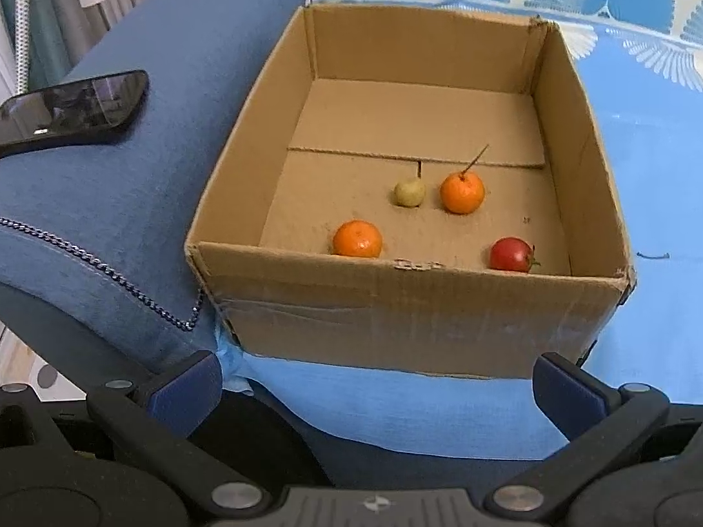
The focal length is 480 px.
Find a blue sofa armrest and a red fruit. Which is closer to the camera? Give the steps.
Blue sofa armrest: at (124, 209), depth ≈ 29.5 cm
Red fruit: at (512, 255), depth ≈ 36.3 cm
Compare the depths: 29.5 < 36.3
Closer: blue sofa armrest
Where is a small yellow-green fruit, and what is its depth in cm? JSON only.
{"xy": [409, 192], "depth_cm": 42.2}
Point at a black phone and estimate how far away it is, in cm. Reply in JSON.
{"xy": [66, 111], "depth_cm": 30.9}
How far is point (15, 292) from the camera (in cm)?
24.1
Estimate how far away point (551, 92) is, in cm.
46.0
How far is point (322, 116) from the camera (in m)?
0.508
